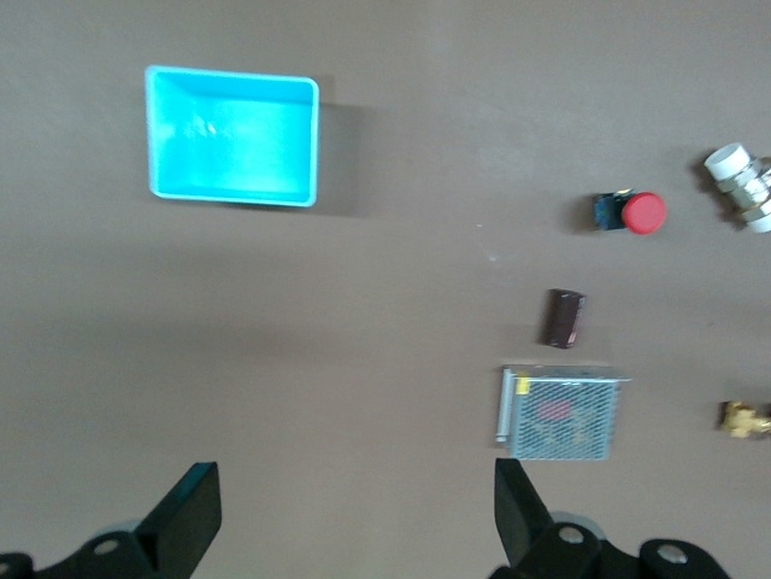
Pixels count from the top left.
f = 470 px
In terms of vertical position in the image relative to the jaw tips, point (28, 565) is further down.
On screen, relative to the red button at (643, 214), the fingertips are lower.
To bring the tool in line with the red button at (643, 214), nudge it right.
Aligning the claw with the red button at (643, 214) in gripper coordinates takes 246 mm to the right and 113 mm up.
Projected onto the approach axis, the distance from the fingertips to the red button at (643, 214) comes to 278 mm.
